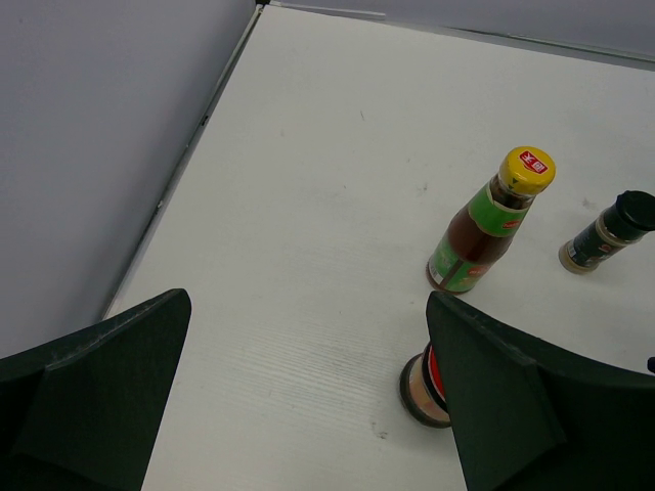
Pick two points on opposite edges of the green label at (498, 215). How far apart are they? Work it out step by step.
Actual size ≈ 3.8 cm
Edges: (471, 198), (517, 228)
Apparent size = √((517 − 471)² + (228 − 198)²) = 55 px
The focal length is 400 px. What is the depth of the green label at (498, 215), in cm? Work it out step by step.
Depth = focal length × actual size / apparent size = 400 × 3.8 / 55 = 27.6 cm
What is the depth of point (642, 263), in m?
0.43
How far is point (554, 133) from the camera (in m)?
0.51
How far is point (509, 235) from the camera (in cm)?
29.8
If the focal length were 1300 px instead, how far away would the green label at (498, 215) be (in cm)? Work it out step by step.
Depth = focal length × actual size / apparent size = 1300 × 3.8 / 55 = 89.8 cm
